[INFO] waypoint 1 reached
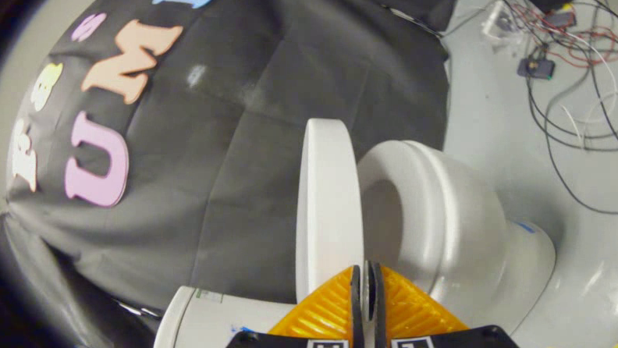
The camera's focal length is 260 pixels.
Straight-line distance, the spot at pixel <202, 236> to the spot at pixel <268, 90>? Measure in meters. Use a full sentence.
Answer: Taking depth into account, the spot at pixel <202, 236> and the spot at pixel <268, 90> are 0.519 m apart.
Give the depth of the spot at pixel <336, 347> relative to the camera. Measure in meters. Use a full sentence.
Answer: The camera sees the spot at pixel <336, 347> at a depth of 0.066 m.
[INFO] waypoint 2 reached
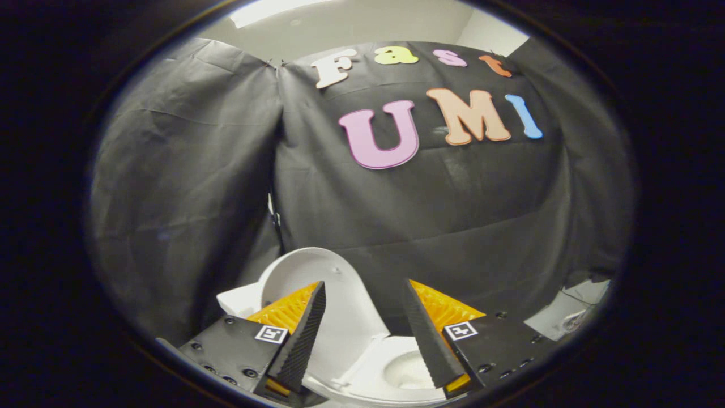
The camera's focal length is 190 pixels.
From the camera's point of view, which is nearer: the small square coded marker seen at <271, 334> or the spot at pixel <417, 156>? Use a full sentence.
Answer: Between the small square coded marker seen at <271, 334> and the spot at pixel <417, 156>, the lens is nearest to the small square coded marker seen at <271, 334>.
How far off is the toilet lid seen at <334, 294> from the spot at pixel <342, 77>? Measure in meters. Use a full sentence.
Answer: The 3D distance between the spot at pixel <342, 77> and the toilet lid seen at <334, 294> comes to 0.984 m.
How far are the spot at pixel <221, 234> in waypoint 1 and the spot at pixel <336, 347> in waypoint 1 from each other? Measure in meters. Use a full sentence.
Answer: The direct distance between the spot at pixel <221, 234> in waypoint 1 and the spot at pixel <336, 347> in waypoint 1 works out to 0.673 m.
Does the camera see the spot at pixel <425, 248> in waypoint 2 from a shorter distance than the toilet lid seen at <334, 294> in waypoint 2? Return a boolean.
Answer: false
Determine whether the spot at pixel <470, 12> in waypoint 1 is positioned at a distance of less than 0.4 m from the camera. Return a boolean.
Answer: false
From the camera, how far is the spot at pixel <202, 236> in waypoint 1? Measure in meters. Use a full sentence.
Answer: The camera is separated from the spot at pixel <202, 236> in waypoint 1 by 0.663 m.
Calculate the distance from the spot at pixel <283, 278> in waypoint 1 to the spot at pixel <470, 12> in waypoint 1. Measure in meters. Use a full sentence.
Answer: Measured point to point, the spot at pixel <283, 278> in waypoint 1 and the spot at pixel <470, 12> in waypoint 1 are 1.466 m apart.
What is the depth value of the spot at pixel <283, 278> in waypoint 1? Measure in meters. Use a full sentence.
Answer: The estimated depth of the spot at pixel <283, 278> in waypoint 1 from the camera is 0.701 m.
